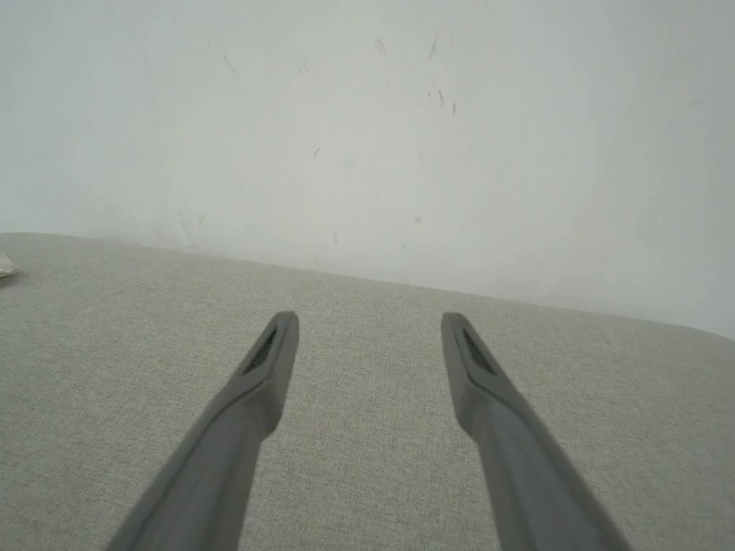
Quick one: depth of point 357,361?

Around 13 inches.

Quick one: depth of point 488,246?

Around 22 inches.

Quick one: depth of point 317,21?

Around 18 inches.

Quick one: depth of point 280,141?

Around 21 inches.

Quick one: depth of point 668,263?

Around 21 inches.

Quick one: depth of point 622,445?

Around 11 inches.

